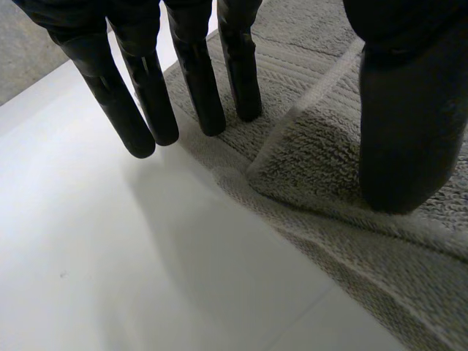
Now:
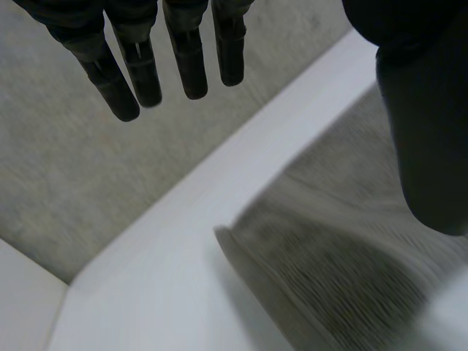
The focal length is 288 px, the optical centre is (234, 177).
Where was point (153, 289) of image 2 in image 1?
[30, 166]
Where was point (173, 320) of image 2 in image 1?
[55, 196]
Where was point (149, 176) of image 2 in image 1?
[32, 36]
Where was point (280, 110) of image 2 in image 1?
out of view
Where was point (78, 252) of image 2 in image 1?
out of view
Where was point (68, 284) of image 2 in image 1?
out of view
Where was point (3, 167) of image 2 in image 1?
out of view
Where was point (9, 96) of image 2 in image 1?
out of view
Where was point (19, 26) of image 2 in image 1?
out of view
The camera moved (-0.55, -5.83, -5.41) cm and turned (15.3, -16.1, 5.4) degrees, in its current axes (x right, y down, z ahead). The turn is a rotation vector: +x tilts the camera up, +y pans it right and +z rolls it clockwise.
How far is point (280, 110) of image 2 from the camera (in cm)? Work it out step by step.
Same point in image 1: out of view, so can't triangulate
Depth ≈ 57.0 cm
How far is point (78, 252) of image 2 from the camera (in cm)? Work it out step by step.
Same point in image 1: out of view, so can't triangulate
Depth ≈ 58.7 cm
